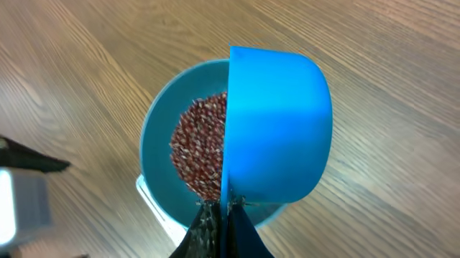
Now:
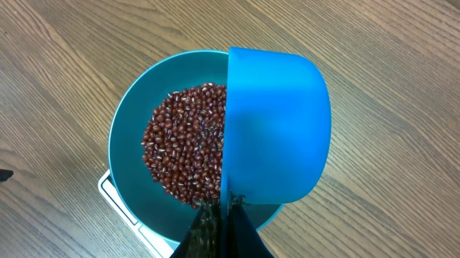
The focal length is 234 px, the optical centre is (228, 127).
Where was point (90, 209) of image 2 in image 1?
[131, 206]
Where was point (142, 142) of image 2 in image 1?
[170, 143]
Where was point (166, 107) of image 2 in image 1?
[191, 113]
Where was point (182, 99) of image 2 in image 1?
[205, 105]
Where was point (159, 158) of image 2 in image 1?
[184, 157]
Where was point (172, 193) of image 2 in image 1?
[194, 190]
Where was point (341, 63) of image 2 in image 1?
[364, 67]
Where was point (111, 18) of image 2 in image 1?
[153, 42]
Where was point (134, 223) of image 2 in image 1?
[165, 219]
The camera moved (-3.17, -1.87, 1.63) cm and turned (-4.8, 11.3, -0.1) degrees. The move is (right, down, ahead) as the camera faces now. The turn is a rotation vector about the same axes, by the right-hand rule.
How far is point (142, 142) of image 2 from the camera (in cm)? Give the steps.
In image 1: (170, 143)
Lens distortion: small
Corrected for the turn = (170, 143) rotated by (4.8, -11.3, 0.1) degrees = (118, 124)
Disparity in x = 118 - 142 = -24 px
Pixels from centre = 118 - 228 = -110 px
Depth = (focal length * move right - pixels from centre * move ahead) / disparity = (234 * (-3.17) - (-110) * 1.63) / (-24) = (-741.78 - (-179.3)) / (-24) = -562.48 / (-24) = 23.4 cm
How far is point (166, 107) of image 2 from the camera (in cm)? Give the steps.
In image 1: (191, 113)
Lens distortion: small
Corrected for the turn = (191, 113) rotated by (4.8, -11.3, 0.1) degrees = (141, 92)
Disparity in x = 141 - 166 = -25 px
Pixels from centre = 141 - 228 = -87 px
Depth = (focal length * move right - pixels from centre * move ahead) / disparity = (234 * (-3.17) - (-87) * 1.63) / (-25) = (-741.78 - (-141.81)) / (-25) = -599.97 / (-25) = 24.0 cm
